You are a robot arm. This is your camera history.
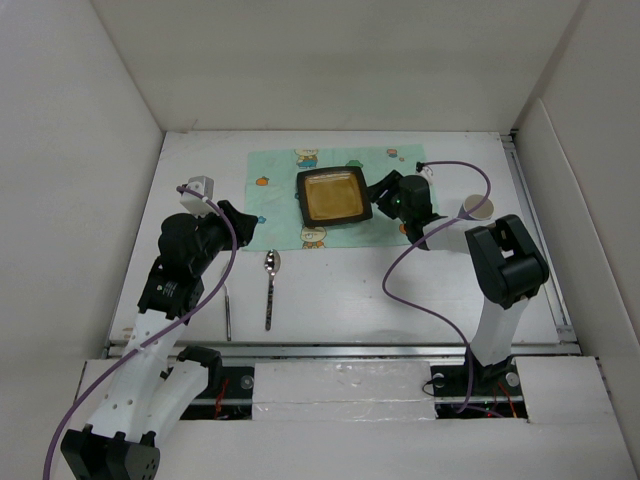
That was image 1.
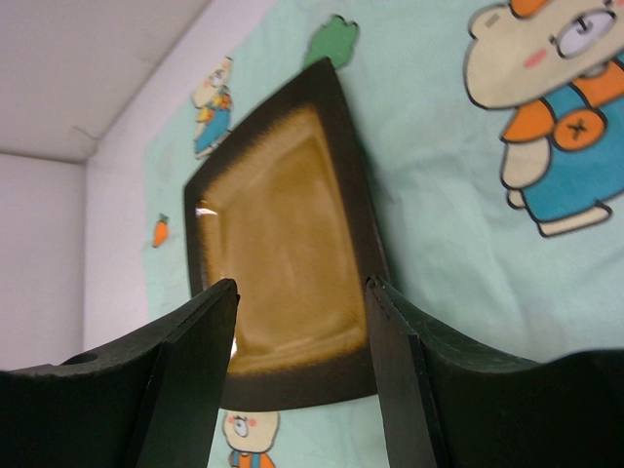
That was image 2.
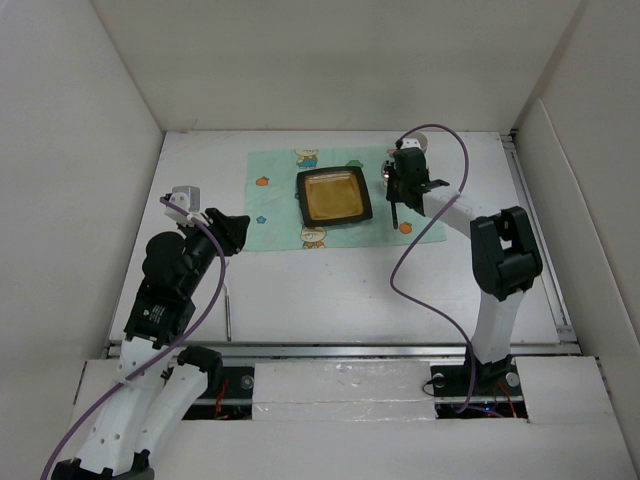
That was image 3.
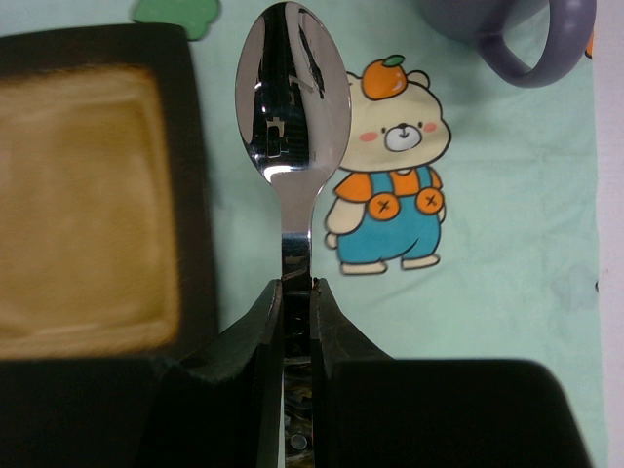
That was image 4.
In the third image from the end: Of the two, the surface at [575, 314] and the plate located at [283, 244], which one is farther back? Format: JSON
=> {"estimate": "plate located at [283, 244]"}
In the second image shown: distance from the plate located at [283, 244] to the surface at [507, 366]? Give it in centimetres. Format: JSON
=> {"estimate_cm": 21.4}
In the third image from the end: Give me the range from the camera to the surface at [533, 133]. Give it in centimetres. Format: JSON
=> {"estimate_cm": 16.0}
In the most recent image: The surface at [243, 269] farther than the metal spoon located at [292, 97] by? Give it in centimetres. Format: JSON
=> {"estimate_cm": 8.6}
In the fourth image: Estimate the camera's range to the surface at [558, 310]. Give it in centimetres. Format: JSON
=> {"estimate_cm": 20.4}
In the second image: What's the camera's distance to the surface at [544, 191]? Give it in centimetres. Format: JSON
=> {"estimate_cm": 15.6}
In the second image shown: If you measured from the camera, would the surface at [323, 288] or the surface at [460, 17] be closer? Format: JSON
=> {"estimate": "surface at [460, 17]"}
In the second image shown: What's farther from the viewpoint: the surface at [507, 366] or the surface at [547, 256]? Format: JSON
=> {"estimate": "surface at [547, 256]"}
